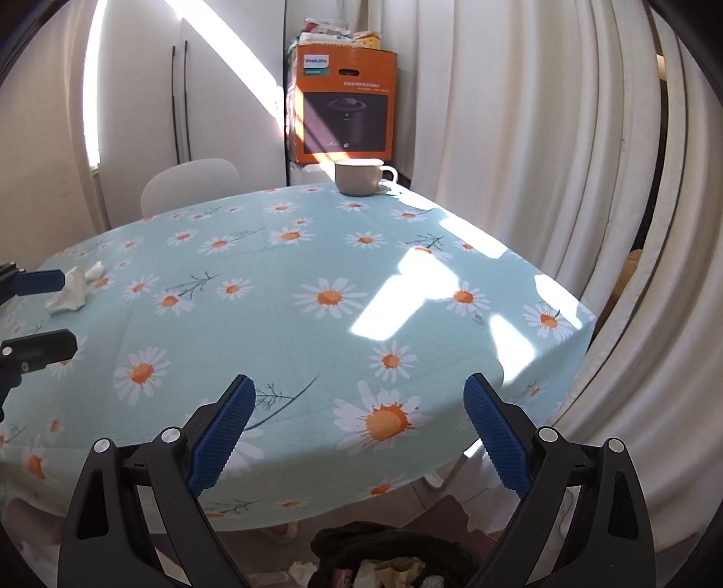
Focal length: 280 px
Estimate the distance between the camera and the white chair at (190, 180). Report lengths in centimeters. Answer in a sentence.

Along the camera's viewing axis, the white chair at (190, 180) is 79.8 centimetres out.

Between pixel (339, 407) and pixel (224, 315), what's closest to the camera? Answer in a sentence.

Comparing how far pixel (339, 407) and pixel (224, 315) are from the camera, the nearer is pixel (339, 407).

Tell me how far it is between pixel (524, 201) and the white chair at (190, 180). Report lengths in centimeters. Answer in a sentence.

From pixel (524, 201) to the white chair at (190, 180) it is 107.0 centimetres.

How far does pixel (388, 208) lie from the point of view of this shot? Report lengths in centimeters. Answer in a sentence.

Pixel (388, 208) sits 47.6 centimetres from the camera.

Between pixel (478, 317) and pixel (538, 105), what's closest to the camera? Answer in a sentence.

Between pixel (538, 105) and pixel (478, 317), the nearer to the camera turns out to be pixel (478, 317).

Is pixel (524, 201) nearer than 100 centimetres to the camera or not? Reply YES or NO.

YES

Based on this photo, what's the distance between pixel (538, 105) and pixel (224, 315)? Report lengths in centimeters. Answer in a sentence.

The actual distance between pixel (538, 105) and pixel (224, 315) is close to 78.1 centimetres.

